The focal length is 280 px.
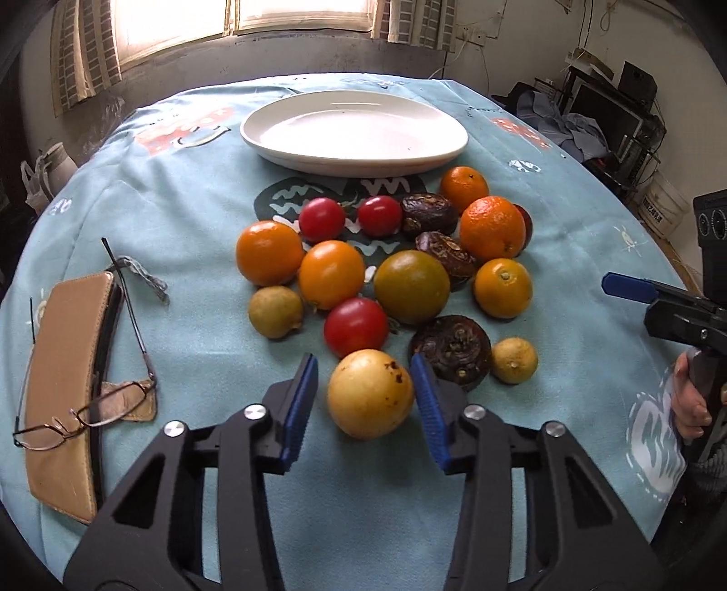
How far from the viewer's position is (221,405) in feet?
0.374

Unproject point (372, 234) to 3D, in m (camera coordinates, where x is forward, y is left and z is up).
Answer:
(0.192, -0.006, 0.038)

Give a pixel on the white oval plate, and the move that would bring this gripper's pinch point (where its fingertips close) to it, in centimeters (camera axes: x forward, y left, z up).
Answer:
(355,132), offset (16.6, 1.0, 22.1)

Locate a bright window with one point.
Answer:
(299, 17)

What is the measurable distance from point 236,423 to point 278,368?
0.062m

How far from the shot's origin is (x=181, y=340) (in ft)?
0.428

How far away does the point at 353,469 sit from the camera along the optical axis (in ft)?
0.340

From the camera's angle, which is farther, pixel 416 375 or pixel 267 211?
pixel 267 211

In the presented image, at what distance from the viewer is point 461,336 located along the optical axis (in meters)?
0.127

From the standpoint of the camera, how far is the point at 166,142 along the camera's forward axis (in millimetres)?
255

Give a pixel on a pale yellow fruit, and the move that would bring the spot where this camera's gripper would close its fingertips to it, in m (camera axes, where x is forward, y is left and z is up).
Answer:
[370, 393], offset (-0.038, -0.003, -0.001)

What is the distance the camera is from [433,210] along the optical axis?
0.187 m

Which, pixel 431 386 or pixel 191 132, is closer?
pixel 431 386

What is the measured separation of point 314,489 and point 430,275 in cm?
11.4

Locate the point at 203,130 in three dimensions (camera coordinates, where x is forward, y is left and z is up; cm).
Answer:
(27.2, 20.4, 20.2)

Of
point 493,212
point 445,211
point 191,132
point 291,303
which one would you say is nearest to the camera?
point 291,303

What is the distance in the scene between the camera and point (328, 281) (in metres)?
0.136

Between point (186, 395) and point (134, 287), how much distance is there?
92mm

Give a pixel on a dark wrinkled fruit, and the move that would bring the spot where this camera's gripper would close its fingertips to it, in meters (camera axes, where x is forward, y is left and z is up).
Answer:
[451,350], offset (-0.005, -0.042, 0.006)

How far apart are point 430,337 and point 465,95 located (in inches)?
25.04

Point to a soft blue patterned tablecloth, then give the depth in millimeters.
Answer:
(191,218), 184 millimeters

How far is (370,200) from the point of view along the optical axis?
0.618 feet
